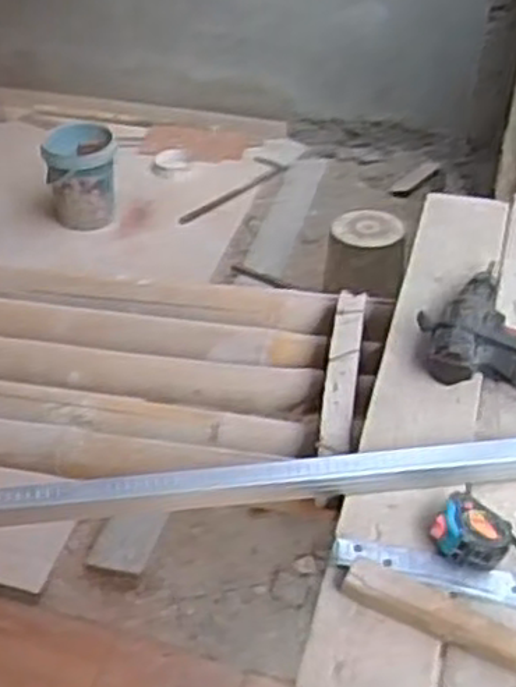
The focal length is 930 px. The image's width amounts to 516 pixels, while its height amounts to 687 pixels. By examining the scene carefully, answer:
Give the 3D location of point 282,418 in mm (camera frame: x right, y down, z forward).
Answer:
(28, 90, 1099)

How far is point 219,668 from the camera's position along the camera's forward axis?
2407mm

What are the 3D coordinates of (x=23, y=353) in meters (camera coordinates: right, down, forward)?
(-0.319, 0.014, 1.250)

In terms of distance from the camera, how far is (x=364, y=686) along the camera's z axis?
78.9cm

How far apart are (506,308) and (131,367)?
48.3 centimetres

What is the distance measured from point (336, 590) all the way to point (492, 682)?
156mm

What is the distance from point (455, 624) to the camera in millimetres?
807

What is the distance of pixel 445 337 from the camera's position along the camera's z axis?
1067 mm

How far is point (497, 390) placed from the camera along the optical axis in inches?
42.29

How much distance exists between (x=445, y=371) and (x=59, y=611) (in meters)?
1.92

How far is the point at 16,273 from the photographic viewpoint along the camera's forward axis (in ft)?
4.49

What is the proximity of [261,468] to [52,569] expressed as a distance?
1.90 m

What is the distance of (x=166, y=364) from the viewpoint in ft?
4.04

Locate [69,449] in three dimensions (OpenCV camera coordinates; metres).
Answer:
(-0.230, 0.129, 1.114)

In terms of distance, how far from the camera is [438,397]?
3.504ft

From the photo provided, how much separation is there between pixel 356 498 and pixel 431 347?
214 mm

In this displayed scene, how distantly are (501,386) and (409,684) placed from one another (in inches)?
15.88

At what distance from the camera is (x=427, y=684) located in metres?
0.78
